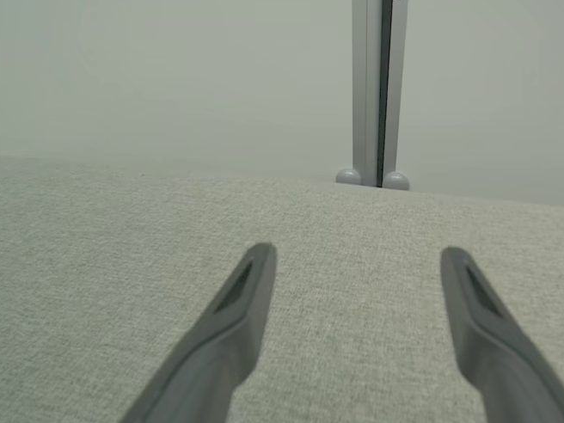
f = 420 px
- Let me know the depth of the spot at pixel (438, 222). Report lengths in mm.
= 261
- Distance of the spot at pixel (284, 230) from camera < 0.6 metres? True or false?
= true
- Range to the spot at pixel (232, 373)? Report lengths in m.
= 0.081
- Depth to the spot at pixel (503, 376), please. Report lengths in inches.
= 2.6
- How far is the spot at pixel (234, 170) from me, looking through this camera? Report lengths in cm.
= 68.8
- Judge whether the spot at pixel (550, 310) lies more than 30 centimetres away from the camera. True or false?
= false
